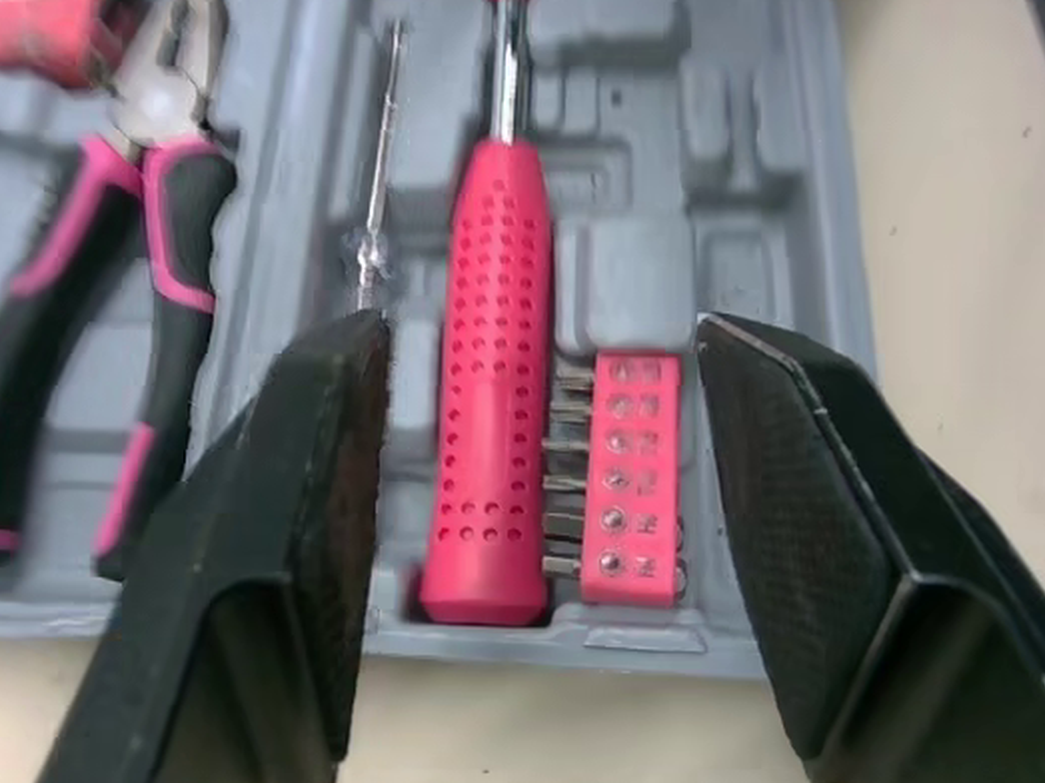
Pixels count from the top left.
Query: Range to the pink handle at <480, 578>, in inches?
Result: 5.5 inches
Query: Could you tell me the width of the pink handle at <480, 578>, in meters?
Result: 0.021 meters
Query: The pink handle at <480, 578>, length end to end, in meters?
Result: 0.102 meters
